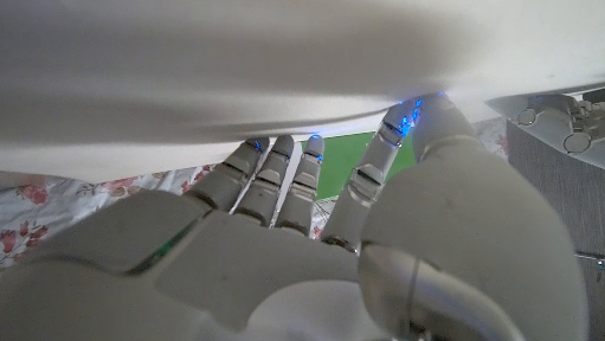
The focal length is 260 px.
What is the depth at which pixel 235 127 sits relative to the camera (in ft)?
0.464

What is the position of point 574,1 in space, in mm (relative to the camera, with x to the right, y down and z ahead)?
(63, -36, 54)

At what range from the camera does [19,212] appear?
0.461 metres

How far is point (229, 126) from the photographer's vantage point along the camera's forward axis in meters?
0.137

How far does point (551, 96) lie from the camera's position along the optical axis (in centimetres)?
17.7

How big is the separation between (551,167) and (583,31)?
2296 mm

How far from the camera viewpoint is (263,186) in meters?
0.134

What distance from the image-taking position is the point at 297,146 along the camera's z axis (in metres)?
0.262

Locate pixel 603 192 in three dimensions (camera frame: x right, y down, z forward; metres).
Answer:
(1.904, 0.130, 1.481)

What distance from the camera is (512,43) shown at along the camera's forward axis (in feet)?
0.249

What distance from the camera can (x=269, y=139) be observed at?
179mm

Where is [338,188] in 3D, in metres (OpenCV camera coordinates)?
(0.039, 0.018, 0.277)

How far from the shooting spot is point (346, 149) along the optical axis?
283 millimetres

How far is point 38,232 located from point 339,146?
0.504m

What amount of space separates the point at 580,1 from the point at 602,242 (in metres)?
2.399
